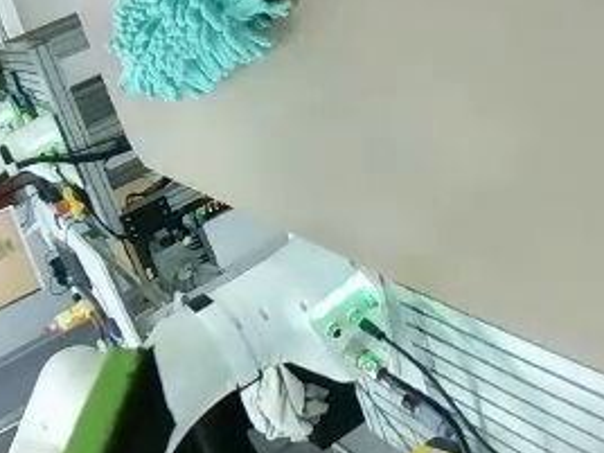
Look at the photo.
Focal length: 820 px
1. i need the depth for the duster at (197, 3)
Roughly 19.2 inches.
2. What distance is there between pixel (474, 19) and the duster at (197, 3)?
Roughly 7.7 inches.
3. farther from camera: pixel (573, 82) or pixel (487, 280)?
Pixel (487, 280).
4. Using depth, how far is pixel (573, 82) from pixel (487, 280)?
Roughly 6.5 inches.
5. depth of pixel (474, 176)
Roughly 16.6 inches.
